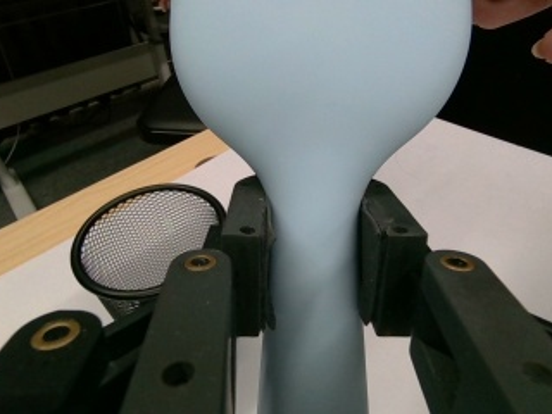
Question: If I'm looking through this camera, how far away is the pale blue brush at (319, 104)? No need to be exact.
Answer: Approximately 8 centimeters

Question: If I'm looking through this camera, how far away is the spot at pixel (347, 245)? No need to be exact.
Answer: Approximately 9 centimeters

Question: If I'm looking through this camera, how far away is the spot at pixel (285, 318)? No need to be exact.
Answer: Approximately 8 centimeters

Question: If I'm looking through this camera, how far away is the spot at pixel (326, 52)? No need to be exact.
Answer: Approximately 7 centimeters

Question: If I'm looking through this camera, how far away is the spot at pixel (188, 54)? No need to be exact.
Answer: Approximately 9 centimeters

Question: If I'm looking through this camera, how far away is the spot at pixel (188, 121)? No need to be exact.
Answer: Approximately 99 centimeters

